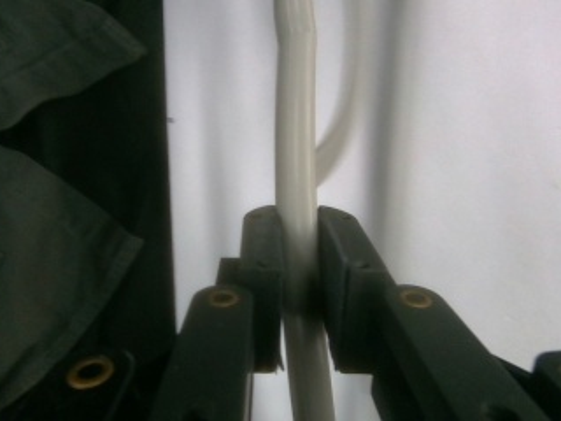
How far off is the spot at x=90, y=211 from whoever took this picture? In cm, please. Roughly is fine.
Approx. 25cm
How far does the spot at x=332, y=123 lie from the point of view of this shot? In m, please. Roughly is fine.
Approx. 0.20m
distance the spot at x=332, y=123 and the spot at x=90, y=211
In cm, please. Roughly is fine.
Approx. 17cm
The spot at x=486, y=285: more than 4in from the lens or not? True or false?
True
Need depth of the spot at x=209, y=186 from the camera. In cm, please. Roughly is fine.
Approx. 19cm
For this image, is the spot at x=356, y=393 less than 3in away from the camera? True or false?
False
